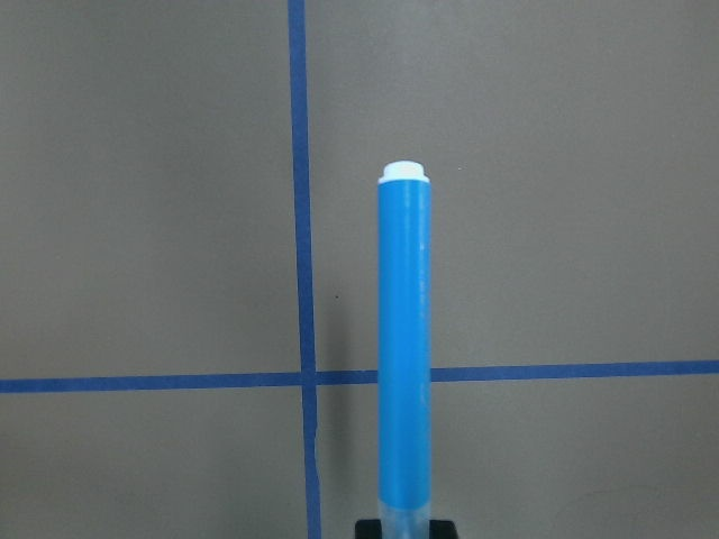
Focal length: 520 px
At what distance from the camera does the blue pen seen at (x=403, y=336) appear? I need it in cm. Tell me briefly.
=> Depth: 13.4 cm.
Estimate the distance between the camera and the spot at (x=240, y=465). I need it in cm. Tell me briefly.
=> Around 36.7 cm.
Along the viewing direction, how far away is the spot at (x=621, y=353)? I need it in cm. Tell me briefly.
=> About 35.7 cm from the camera.
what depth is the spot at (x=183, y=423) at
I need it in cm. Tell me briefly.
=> Maybe 36.1 cm.
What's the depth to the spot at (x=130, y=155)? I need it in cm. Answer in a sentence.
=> Its depth is about 32.9 cm.
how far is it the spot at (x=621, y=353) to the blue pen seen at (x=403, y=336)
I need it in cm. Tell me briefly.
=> Around 28.3 cm.
